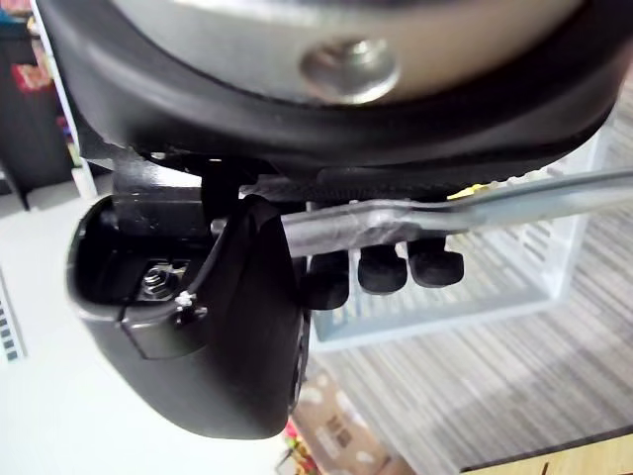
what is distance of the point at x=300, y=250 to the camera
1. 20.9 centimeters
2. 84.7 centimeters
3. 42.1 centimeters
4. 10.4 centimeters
4

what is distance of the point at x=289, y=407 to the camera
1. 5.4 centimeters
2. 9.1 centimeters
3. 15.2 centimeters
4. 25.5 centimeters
2

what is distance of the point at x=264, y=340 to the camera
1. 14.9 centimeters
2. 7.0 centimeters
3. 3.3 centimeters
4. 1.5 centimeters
2

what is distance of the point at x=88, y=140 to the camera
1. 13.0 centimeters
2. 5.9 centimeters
2

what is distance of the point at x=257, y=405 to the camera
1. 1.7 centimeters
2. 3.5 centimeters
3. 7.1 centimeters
3

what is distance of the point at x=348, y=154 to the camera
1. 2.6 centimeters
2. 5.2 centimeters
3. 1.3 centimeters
2

